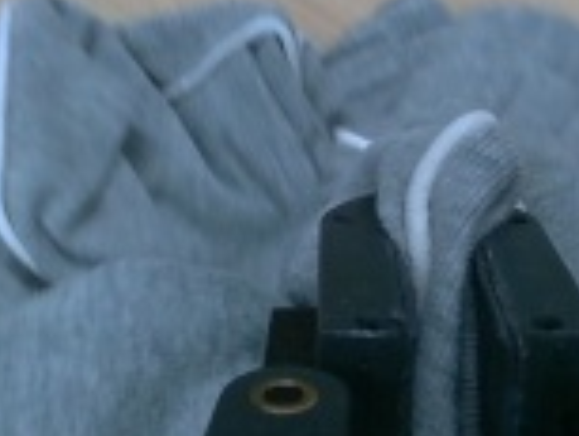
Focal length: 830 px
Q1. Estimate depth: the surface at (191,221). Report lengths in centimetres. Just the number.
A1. 18.2

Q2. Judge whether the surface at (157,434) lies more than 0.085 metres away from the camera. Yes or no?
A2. yes

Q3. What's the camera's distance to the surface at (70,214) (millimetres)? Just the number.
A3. 181

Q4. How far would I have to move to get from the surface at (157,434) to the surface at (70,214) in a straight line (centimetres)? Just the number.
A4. 5.7

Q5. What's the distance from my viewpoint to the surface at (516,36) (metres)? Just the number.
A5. 0.203

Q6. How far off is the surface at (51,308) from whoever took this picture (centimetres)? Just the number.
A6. 16.5

